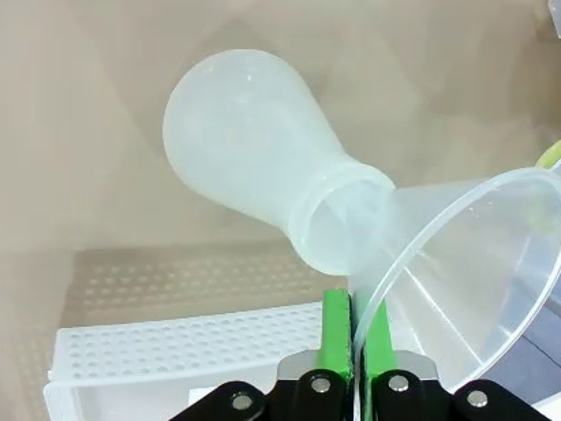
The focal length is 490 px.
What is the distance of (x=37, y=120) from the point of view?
0.29m

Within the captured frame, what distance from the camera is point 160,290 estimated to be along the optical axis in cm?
36.8

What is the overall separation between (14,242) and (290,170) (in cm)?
22.2

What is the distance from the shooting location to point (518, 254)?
16.4 cm

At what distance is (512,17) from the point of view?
383 millimetres

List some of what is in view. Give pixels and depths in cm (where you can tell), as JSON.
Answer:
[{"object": "frosted conical flask", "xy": [249, 144], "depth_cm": 23.4}, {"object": "solutions", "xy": [553, 152]}, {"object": "clear funnel", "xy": [479, 267]}]

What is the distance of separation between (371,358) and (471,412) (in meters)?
0.03

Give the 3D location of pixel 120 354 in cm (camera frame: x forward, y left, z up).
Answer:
(32.7, 11.4, -10.1)

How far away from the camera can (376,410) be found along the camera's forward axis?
9.5 centimetres

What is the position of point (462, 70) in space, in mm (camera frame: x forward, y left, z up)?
(387, -152, 119)

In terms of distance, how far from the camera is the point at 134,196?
0.33 meters

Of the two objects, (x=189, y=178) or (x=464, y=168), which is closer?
(x=189, y=178)

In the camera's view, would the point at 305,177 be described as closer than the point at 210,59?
Yes

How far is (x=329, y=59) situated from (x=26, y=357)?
0.33 m

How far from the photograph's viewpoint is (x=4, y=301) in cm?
32.2

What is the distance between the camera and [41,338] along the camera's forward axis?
345mm

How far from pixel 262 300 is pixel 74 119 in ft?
0.68

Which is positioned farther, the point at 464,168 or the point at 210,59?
the point at 464,168
